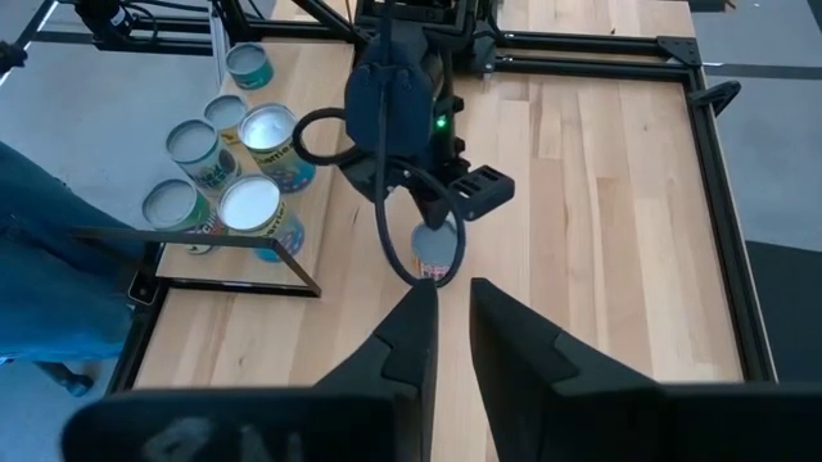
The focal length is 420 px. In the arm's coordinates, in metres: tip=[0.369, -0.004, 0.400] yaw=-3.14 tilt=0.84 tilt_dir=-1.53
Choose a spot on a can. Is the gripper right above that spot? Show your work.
Can: at (270, 121)
Going straight down, the gripper lands at: (434, 412)
Error right in the image: about -0.189 m
Error up in the image: about 0.303 m
Image right, in the arm's axes = (cos(yaw), sin(yaw)) = (cos(-3.14), sin(-3.14)) = (-1.000, -0.002)
Image up, in the arm's axes = (-sin(yaw), cos(yaw)) = (0.002, -1.000)
Move = error right * image right + error up * image up = -0.189 * (-1.000, -0.002) + 0.303 * (0.002, -1.000) = (0.190, -0.303) m
Goal = tip + move = (0.369, -0.004) + (0.190, -0.303) = (0.559, -0.307) m
Length of the move = sqrt(0.190^2 + (-0.303)^2) = 0.358 m
Lined up (within 0.02 m)? 0.358 >= 0.02, so no
